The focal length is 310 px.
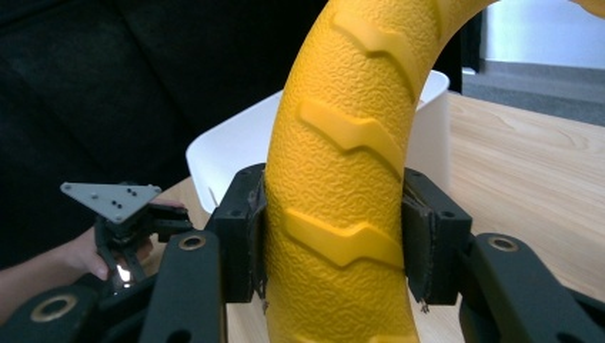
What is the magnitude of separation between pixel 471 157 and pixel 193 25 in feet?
3.659

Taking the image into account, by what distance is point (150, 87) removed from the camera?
3.862 feet

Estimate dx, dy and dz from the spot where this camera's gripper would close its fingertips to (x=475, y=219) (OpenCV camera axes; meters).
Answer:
(0.180, 0.046, 0.222)

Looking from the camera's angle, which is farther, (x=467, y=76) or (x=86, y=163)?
(x=467, y=76)

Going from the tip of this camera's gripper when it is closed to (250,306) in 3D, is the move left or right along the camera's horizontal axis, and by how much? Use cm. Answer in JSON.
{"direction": "left", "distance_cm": 6.7}

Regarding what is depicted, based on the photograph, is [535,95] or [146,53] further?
[535,95]

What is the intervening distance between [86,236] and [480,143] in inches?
20.64

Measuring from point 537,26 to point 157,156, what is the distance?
5.994ft

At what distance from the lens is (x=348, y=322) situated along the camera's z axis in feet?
0.252

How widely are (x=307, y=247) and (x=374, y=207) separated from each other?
0.019m

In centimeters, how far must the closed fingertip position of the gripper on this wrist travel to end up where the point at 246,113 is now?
29.9

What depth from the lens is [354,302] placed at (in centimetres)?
7.6

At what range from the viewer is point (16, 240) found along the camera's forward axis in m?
1.186

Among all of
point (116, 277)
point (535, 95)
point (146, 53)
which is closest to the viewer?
point (116, 277)

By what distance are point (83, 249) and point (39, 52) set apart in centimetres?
94.6

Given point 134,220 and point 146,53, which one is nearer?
point 134,220

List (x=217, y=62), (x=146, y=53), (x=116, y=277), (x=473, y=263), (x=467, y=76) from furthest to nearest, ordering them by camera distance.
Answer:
(x=467, y=76), (x=217, y=62), (x=146, y=53), (x=116, y=277), (x=473, y=263)

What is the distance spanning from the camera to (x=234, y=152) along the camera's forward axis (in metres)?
0.391

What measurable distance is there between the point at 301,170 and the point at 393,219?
27 millimetres

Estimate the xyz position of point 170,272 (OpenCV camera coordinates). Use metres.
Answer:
(-0.026, 0.020, 0.061)

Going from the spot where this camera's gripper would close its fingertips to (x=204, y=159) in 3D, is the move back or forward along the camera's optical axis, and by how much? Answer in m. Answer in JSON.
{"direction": "forward", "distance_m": 0.256}

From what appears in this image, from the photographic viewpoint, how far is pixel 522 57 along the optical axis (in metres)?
1.574

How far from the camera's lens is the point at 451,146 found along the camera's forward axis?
0.438m

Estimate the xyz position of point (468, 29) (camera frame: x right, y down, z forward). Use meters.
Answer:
(0.884, -0.751, 1.632)

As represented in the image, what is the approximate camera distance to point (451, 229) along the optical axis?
0.238ft

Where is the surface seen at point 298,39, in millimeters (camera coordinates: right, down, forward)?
(-14, -597, 1402)

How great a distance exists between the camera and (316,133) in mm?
78
